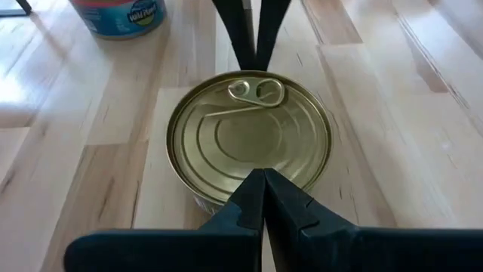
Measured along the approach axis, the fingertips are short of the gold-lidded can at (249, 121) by 32 mm.
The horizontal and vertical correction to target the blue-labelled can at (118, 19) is 120 mm to the left and 81 mm up.
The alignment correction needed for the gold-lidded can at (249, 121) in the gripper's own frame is 7 mm to the left and 19 mm up.
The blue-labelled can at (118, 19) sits 213 mm from the camera.
